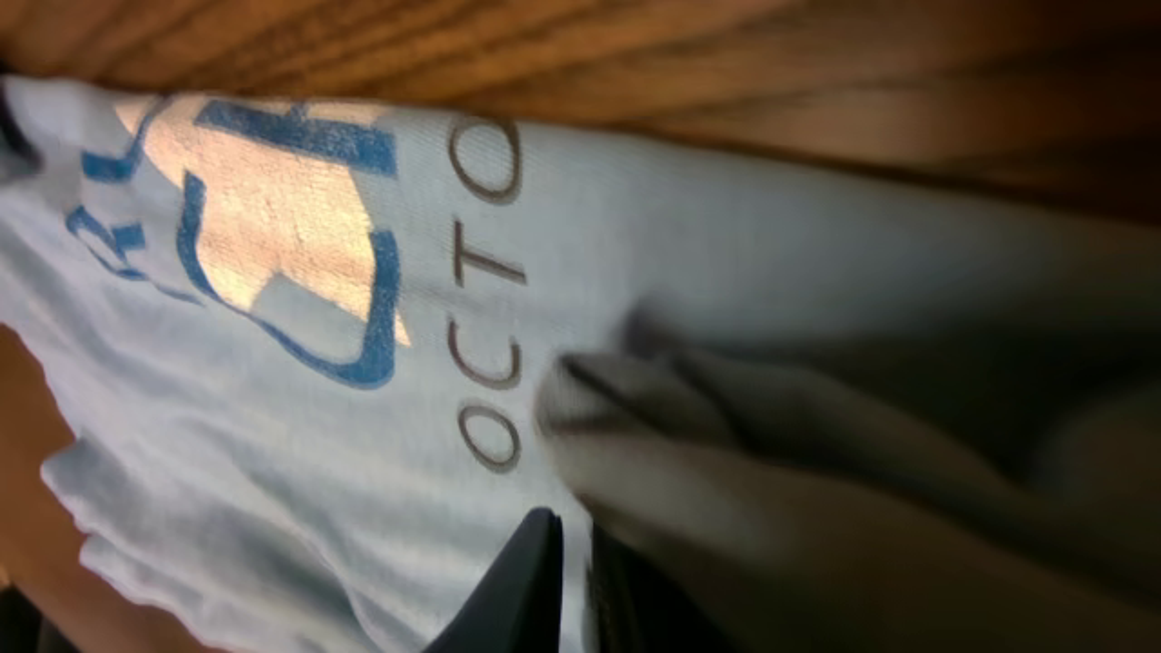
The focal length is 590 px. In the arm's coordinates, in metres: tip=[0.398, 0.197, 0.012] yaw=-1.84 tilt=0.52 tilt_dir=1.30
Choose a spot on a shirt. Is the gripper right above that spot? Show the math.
Shirt: at (273, 380)
Going straight down, the gripper lands at: (596, 512)
Offset right in the picture ≈ -0.095 m
Offset up in the picture ≈ -0.003 m
Picture right, in the arm's axes = (cos(yaw), sin(yaw)) = (cos(-1.84), sin(-1.84)) = (-0.266, -0.964)
Picture up, in the arm's axes = (-sin(yaw), cos(yaw)) = (0.964, -0.266)
Move = offset right × picture right + offset up × picture up = -0.095 × (-0.266, -0.964) + (-0.003) × (0.964, -0.266) = (0.022, 0.092) m
Target = tip + move = (0.398, 0.197) + (0.022, 0.092) = (0.420, 0.289) m
Distance to move = √(0.022² + 0.092²) = 0.095 m
Lined up (within 0.02 m)? 0.095 ≥ 0.02, so no
